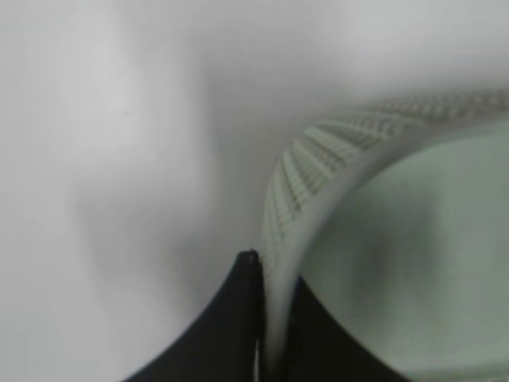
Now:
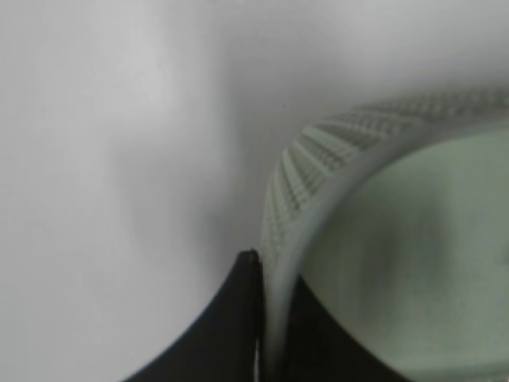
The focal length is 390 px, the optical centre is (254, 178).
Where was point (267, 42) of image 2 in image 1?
[265, 92]
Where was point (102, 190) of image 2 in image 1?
[66, 257]
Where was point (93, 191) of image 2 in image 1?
[55, 258]
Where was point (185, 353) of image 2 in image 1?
on the gripper
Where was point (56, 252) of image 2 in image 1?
[10, 327]
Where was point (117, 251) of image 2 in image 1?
[83, 326]
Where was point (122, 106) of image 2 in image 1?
[93, 162]
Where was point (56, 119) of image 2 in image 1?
[12, 177]
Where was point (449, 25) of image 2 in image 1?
[471, 77]
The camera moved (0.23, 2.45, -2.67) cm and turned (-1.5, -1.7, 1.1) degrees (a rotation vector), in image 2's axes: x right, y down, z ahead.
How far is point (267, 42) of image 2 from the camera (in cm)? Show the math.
Same point in image 1: (265, 92)
Lens distortion: small
Corrected for the turn = (265, 92) rotated by (1.5, 1.7, -1.1) degrees = (275, 81)
Shift in y = 81 - 42 = 39 px
Pixels from centre = 81 - 178 = -97 px
Depth = (focal length × move down - pixels from centre × move ahead) / shift = (390 × 2.45 - (-97) × (-2.67)) / 39 = (955.5 - 258.99) / 39 = 696.51 / 39 = 17.9 cm
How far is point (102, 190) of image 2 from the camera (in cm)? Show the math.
Same point in image 1: (66, 257)
Lens distortion: small
Corrected for the turn = (66, 257) rotated by (1.5, 1.7, -1.1) degrees = (82, 249)
Shift in y = 249 - 190 = 59 px
Pixels from centre = 249 - 178 = 71 px
Depth = (focal length × move down - pixels from centre × move ahead) / shift = (390 × 2.45 - 71 × (-2.67)) / 59 = (955.5 - (-189.57)) / 59 = 1145.07 / 59 = 19.4 cm
